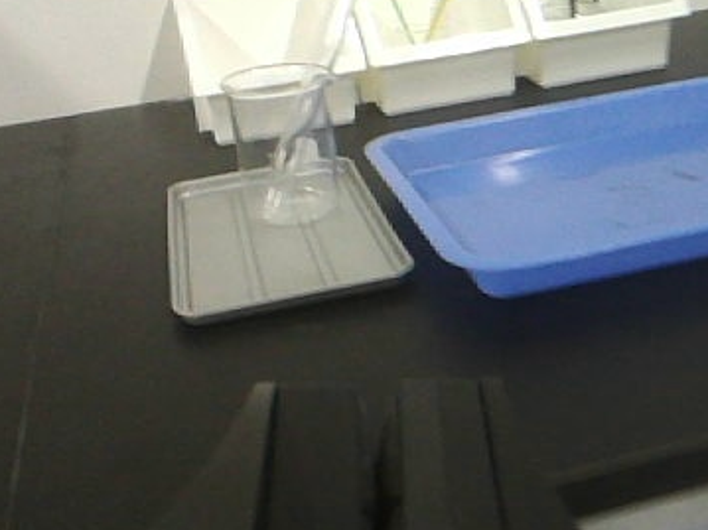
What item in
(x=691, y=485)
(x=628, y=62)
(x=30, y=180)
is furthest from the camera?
(x=628, y=62)

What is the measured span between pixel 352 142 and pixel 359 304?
304 millimetres

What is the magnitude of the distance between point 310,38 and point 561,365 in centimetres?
61.0

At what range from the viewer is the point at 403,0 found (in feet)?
3.490

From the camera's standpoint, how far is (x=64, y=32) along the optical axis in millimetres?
1012

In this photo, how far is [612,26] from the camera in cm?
89.0

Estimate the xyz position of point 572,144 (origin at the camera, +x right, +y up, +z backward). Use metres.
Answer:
(0.173, 0.095, -0.758)

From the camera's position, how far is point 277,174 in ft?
2.164

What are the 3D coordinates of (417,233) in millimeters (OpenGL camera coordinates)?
(42, 21, -648)

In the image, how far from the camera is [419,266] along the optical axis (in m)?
0.600

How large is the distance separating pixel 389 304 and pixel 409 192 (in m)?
0.105

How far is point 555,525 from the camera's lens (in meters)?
0.093

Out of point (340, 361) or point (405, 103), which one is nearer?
point (340, 361)

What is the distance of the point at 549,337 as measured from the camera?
0.507 metres

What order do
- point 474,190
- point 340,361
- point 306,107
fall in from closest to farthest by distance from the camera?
point 340,361 → point 306,107 → point 474,190

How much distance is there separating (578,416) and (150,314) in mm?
269

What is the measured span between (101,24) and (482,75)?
1.344 feet

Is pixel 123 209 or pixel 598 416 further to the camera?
pixel 123 209

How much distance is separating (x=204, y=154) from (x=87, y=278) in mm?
245

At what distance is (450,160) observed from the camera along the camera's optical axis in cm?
74.7

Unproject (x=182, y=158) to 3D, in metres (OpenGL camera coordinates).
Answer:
(-0.153, 0.095, -0.861)

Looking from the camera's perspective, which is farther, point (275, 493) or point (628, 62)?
point (628, 62)

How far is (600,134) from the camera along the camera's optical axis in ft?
2.499
